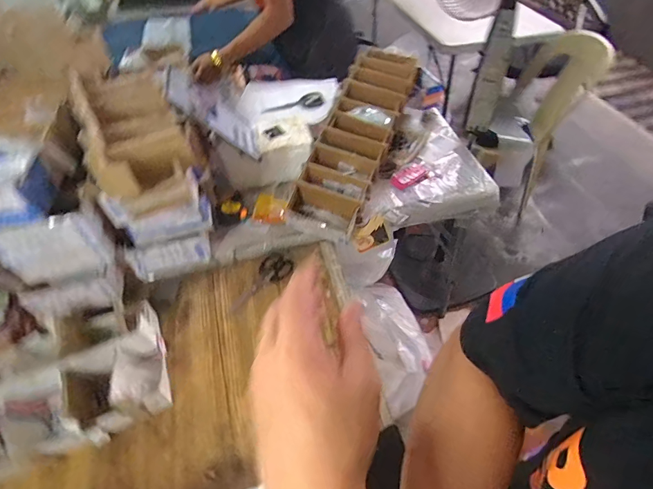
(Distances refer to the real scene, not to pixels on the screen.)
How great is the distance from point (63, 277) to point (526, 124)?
6.493 ft

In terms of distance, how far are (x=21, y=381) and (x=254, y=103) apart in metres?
0.949

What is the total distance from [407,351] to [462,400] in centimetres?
77.8

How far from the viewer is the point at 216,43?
1944 mm

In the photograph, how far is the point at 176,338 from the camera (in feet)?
2.734

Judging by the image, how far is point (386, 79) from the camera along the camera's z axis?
43.88 inches

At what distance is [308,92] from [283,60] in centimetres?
33.4

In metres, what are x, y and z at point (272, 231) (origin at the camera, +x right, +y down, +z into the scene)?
(-0.128, -0.034, 0.972)

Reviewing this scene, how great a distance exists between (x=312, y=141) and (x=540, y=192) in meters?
1.665

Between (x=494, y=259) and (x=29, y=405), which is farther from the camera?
(x=494, y=259)

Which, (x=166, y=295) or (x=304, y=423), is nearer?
(x=304, y=423)

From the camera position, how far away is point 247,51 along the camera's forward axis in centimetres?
138.1

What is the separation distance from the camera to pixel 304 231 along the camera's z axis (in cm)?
94.4

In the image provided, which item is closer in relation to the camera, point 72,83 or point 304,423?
point 304,423

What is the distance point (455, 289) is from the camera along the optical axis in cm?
175.7

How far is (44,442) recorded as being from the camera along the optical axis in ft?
2.198

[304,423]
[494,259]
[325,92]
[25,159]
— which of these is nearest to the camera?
[304,423]

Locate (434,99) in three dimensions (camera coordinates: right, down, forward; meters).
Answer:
(0.371, -0.494, 1.287)

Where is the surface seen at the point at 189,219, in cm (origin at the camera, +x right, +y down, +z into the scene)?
(-27.9, -5.1, 83.0)

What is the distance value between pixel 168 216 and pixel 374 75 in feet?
2.330

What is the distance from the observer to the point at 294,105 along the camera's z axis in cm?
119.0

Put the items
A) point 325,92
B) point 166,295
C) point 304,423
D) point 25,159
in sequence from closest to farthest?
point 304,423, point 25,159, point 166,295, point 325,92

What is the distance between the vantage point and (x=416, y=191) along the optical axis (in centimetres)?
103.7
